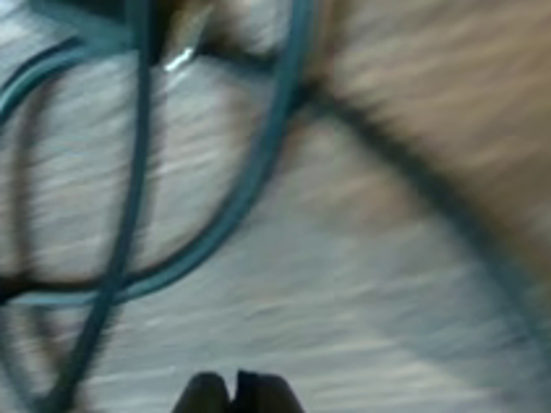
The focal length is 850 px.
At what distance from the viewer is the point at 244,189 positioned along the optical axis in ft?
0.374

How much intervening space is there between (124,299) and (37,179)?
0.022m

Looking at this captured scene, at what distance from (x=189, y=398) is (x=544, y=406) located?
0.174 feet

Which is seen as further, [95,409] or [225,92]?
[95,409]

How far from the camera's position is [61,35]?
0.112 m

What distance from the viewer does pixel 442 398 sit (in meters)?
0.121

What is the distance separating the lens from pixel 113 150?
0.118 metres

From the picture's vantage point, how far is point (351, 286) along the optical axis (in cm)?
11.7

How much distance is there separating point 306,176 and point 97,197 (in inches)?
1.27

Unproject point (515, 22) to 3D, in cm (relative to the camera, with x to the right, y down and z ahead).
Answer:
(2.7, -2.1, 9.4)

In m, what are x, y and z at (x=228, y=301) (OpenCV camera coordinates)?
(-0.007, 0.013, 0.124)

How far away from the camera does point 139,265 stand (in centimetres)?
12.6

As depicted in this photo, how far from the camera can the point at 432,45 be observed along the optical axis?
0.098 meters

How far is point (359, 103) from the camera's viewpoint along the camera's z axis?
0.104 metres

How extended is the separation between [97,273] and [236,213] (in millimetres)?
27

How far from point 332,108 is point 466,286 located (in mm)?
29

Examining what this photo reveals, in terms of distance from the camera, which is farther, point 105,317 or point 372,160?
point 105,317

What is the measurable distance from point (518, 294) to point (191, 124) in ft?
0.155

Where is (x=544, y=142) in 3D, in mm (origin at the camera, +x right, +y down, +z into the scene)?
(31, -8, 100)

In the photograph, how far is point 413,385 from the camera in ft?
0.398

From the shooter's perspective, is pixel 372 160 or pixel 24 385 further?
pixel 24 385
